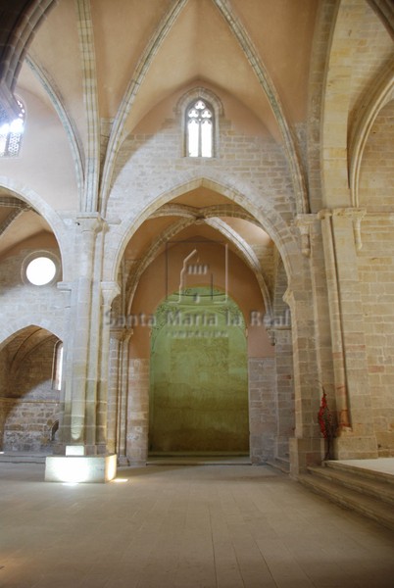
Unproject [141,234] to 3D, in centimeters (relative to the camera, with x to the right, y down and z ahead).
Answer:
(-186, -199, 1571)

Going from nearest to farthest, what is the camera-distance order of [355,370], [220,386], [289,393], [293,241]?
[355,370]
[293,241]
[289,393]
[220,386]

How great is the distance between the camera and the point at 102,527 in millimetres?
4770

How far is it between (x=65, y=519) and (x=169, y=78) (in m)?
10.2

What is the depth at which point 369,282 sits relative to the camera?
1049cm

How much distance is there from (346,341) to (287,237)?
115 inches

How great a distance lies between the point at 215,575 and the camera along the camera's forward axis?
323cm

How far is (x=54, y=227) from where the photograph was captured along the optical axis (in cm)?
1132

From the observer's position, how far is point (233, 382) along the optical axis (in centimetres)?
2184

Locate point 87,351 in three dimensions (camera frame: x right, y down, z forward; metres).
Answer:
(-2.37, 1.24, 10.16)

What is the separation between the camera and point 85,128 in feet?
36.0

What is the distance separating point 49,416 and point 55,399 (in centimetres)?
72

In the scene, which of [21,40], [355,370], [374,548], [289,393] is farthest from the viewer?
[289,393]

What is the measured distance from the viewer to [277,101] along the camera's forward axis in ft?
35.9

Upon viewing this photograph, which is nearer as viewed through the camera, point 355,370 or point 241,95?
point 355,370

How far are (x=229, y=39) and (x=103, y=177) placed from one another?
171 inches

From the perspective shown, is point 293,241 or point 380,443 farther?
point 293,241

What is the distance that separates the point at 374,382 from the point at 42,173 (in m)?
9.21

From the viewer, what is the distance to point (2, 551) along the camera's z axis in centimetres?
385

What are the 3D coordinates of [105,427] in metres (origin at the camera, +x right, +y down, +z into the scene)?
(-1.97, 2.88, 10.08)

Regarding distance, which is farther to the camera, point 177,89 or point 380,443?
point 177,89

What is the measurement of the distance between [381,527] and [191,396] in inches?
680

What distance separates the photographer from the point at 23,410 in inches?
786
